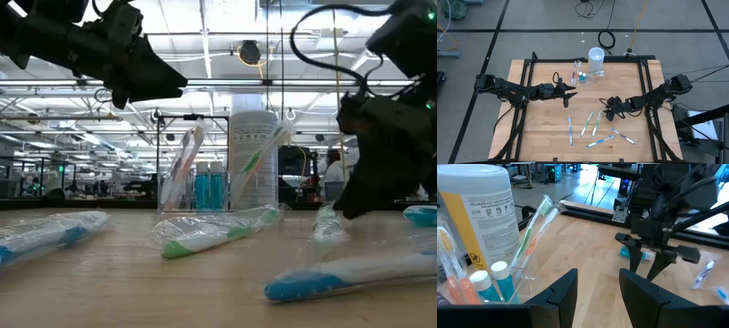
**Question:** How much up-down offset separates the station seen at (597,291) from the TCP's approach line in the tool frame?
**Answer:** 5.7 inches down

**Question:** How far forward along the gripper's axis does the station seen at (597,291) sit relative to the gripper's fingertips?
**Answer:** approximately 6.7 inches

